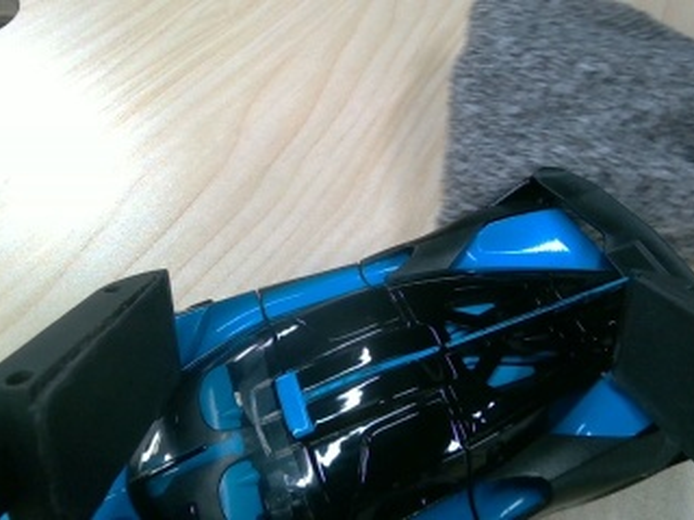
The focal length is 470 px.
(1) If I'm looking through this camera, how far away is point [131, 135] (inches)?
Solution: Roughly 6.5 inches
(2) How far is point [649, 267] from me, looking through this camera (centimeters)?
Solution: Roughly 9.8 centimeters
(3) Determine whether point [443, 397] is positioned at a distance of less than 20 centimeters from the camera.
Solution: Yes
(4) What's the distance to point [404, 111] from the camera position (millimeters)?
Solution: Roughly 178 millimeters
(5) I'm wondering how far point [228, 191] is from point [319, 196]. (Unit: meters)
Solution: Roughly 0.029 meters
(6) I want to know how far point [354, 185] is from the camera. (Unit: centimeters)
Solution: Roughly 15.6 centimeters
